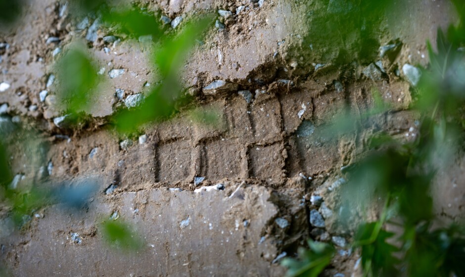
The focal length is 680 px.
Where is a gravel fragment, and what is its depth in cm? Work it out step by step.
Position in the image: (219, 87)
Edges: (202, 89), (237, 85)
Size in pixels = √((237 − 202)² + (89 − 85)²) = 35 px
Real size ≈ 2.4 cm
Depth = focal length × real size / size in pixels = 680 × 2.4 / 35 = 46.6 cm
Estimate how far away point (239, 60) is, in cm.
44.7
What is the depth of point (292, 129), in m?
0.444
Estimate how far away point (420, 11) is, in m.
0.394
